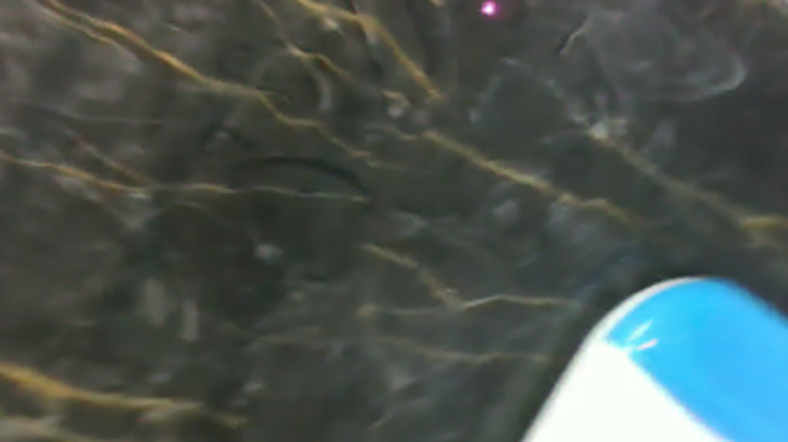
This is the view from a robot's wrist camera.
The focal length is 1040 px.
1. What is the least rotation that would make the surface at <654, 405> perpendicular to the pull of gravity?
18°.
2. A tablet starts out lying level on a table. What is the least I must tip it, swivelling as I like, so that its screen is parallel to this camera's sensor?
30°.
